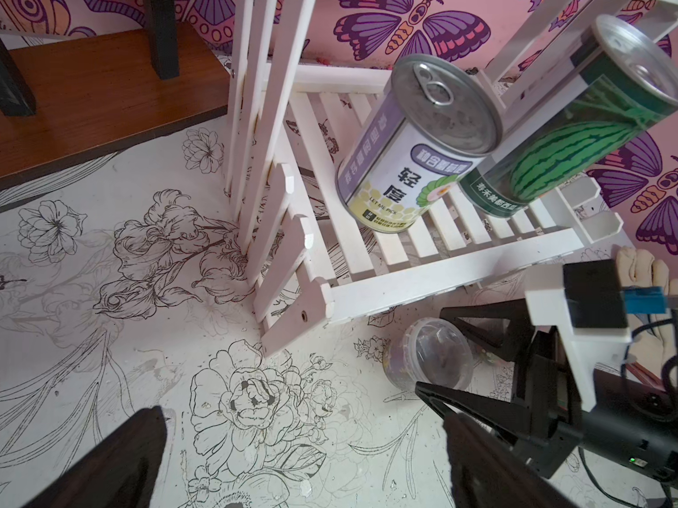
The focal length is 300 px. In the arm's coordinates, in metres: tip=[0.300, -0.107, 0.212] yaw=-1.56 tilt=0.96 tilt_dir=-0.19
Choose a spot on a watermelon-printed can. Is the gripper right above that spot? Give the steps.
Watermelon-printed can: pixel (628, 83)
Going straight down, the gripper lands at: (243, 421)
Error right in the image ≈ 0.180 m
Error up in the image ≈ 0.161 m
Image right, in the arm's axes = (cos(yaw), sin(yaw)) = (cos(-1.56), sin(-1.56)) = (0.011, -1.000)
Image up, in the arm's axes = (-sin(yaw), cos(yaw)) = (1.000, 0.011)
Move = error right · image right + error up · image up = 0.180 · (0.011, -1.000) + 0.161 · (1.000, 0.011) = (0.163, -0.178) m
New position = tip + move = (0.300, -0.107) + (0.163, -0.178) = (0.463, -0.285) m
Distance to move = √(0.163² + (-0.178)²) = 0.241 m
Lined up (within 0.02 m)? 0.241 ≥ 0.02, so no
